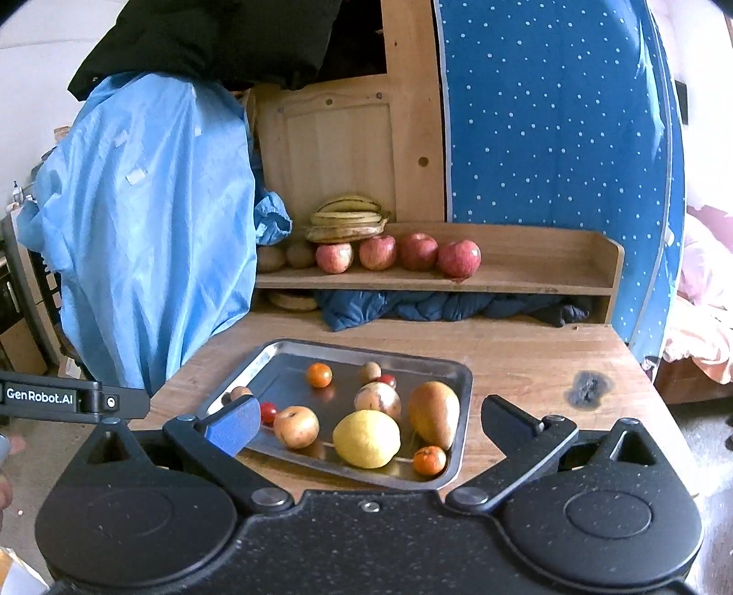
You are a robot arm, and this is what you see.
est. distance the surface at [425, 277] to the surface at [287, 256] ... 27 centimeters
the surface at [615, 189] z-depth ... 47 centimeters
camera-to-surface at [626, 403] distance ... 34 centimeters
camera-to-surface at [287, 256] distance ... 64 centimeters
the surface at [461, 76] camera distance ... 46 centimeters
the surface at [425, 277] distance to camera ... 56 centimeters
